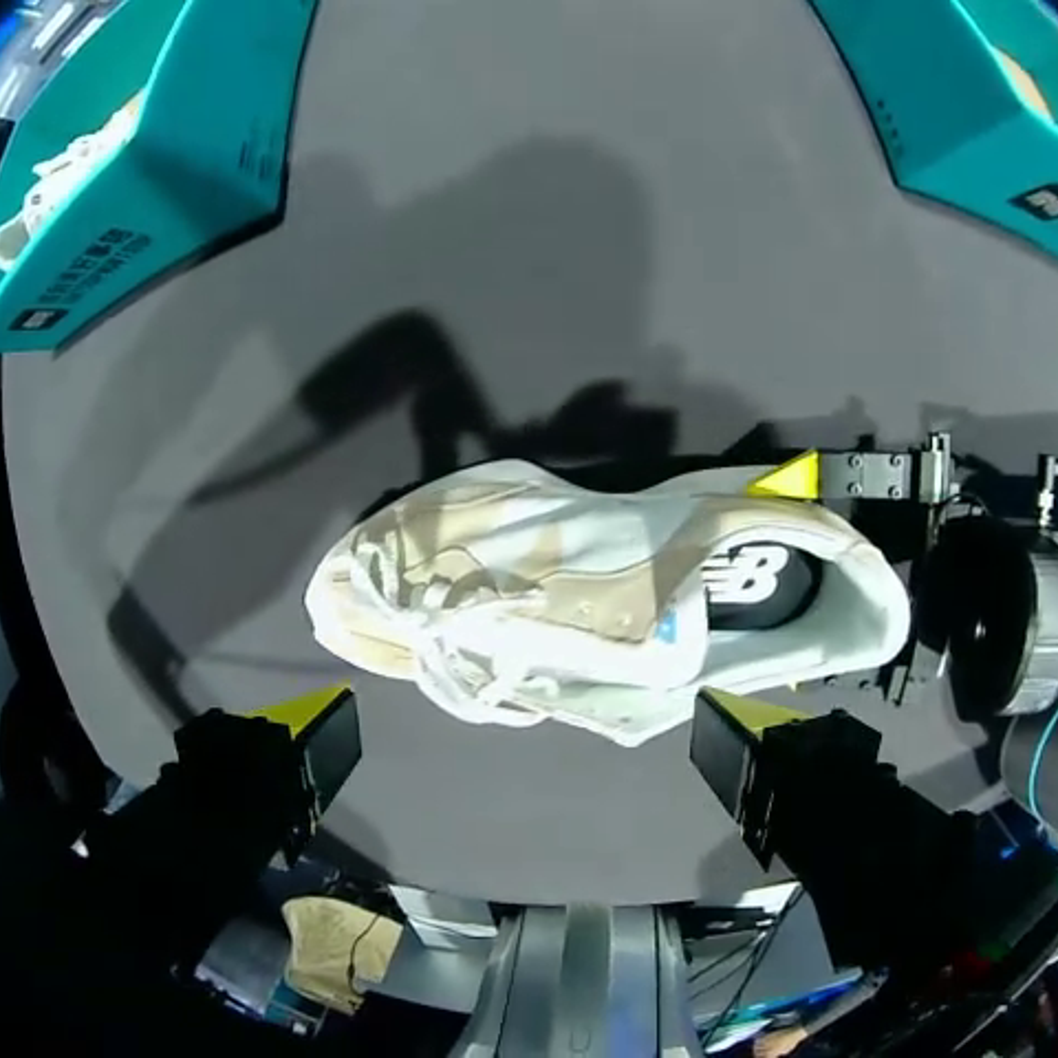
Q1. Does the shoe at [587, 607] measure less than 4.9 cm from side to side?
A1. no

